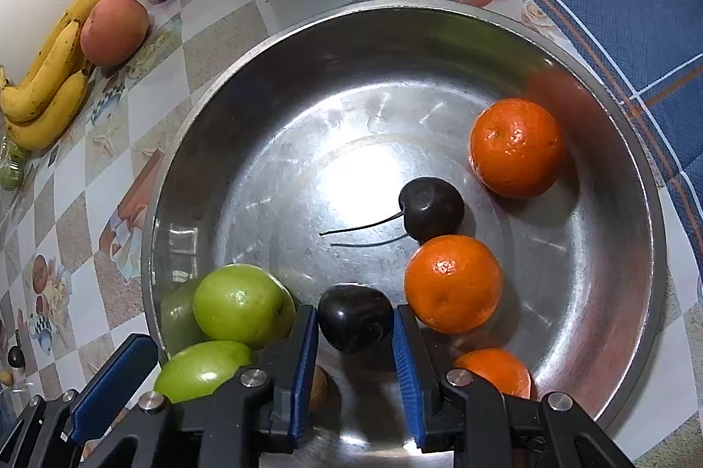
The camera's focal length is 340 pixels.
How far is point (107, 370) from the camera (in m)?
0.100
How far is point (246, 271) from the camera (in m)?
0.137
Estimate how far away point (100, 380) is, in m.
0.095
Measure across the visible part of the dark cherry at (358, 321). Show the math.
Physical span ≈ 2.6 cm
Opposite edges: (338, 284), (371, 345)
Span in the image = √((371 − 338)² + (345 − 284)²) = 69 px
